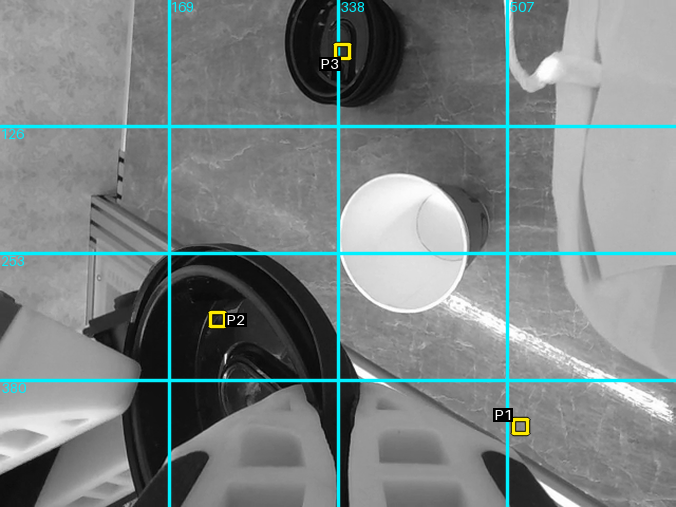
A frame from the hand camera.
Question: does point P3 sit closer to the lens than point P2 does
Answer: no

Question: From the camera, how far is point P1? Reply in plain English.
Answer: 348 millimetres.

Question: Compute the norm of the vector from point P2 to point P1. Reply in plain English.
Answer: Best guess: 314 millimetres.

